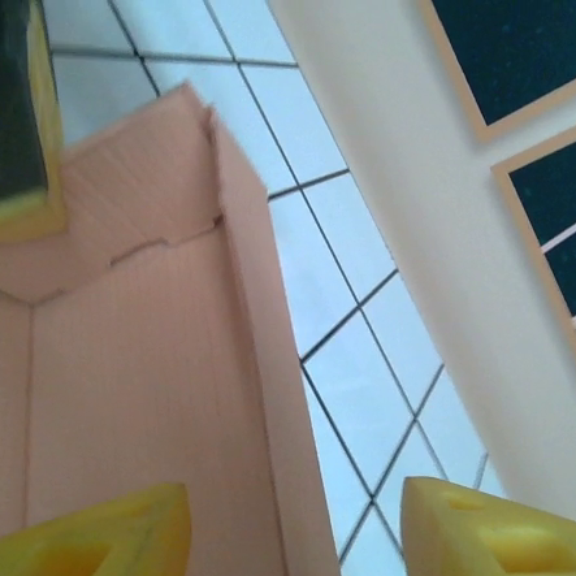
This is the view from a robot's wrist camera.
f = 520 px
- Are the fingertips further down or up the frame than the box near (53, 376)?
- In the frame, the fingertips appear further down.
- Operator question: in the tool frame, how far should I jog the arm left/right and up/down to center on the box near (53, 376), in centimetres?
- The gripper should go 8.1 centimetres to the left and 2.5 centimetres down.
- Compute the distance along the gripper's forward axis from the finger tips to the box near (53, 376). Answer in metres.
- 0.081 metres in the pointing direction.
